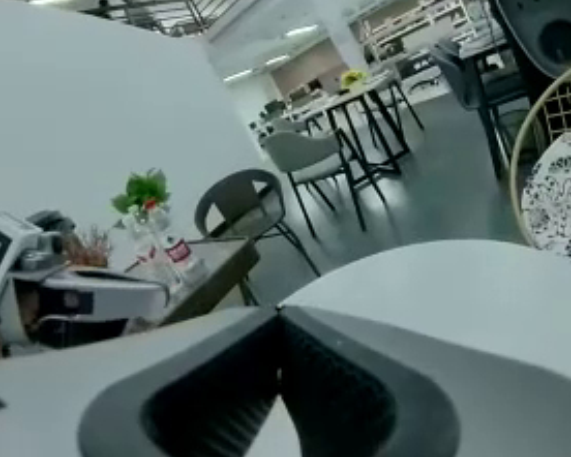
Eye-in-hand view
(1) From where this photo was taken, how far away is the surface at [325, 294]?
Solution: 497mm
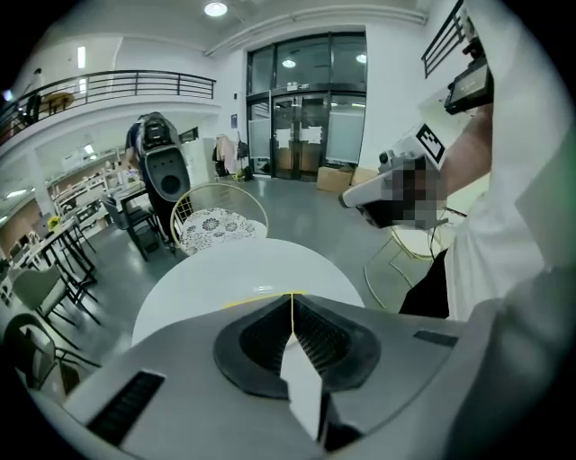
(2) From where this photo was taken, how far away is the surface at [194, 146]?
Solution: 3694mm
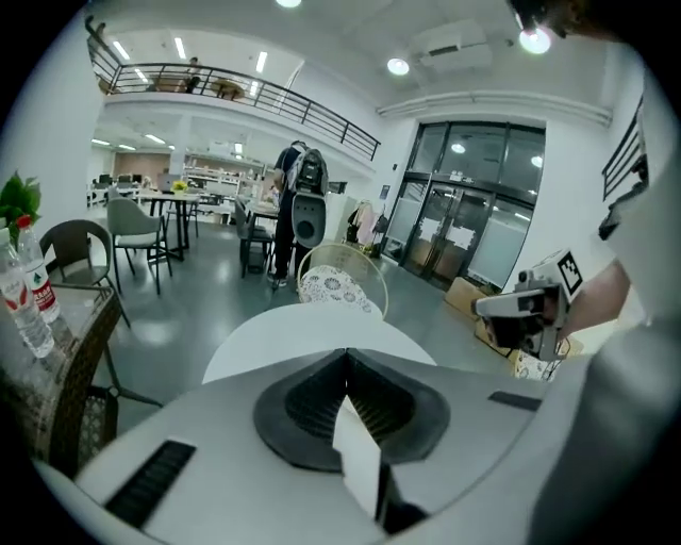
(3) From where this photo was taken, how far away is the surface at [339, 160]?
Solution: 4010mm
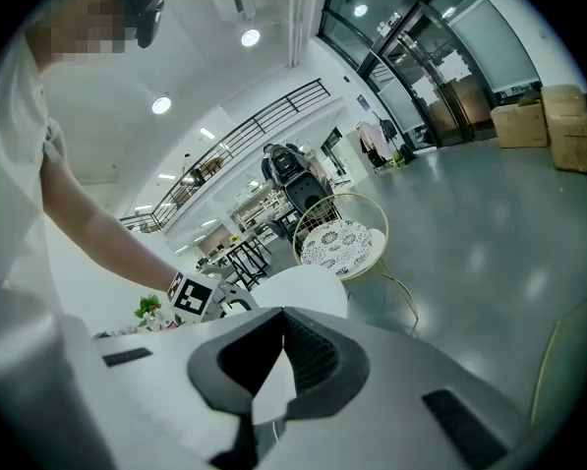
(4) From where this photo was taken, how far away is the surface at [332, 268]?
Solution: 697mm
